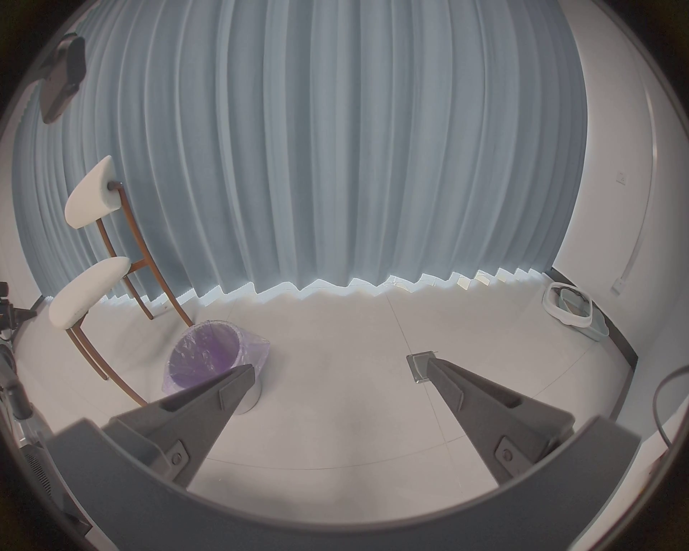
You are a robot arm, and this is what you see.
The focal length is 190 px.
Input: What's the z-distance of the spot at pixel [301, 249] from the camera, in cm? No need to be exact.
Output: Looks like 82 cm.
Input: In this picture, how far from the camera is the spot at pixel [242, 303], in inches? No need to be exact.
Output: It's roughly 34 in from the lens.
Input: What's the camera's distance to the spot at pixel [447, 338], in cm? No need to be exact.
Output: I'd say 67 cm.
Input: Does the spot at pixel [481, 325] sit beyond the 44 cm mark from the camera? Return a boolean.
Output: True
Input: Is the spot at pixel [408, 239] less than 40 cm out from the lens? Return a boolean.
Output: False
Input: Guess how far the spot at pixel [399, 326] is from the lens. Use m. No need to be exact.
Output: Looks like 0.73 m.
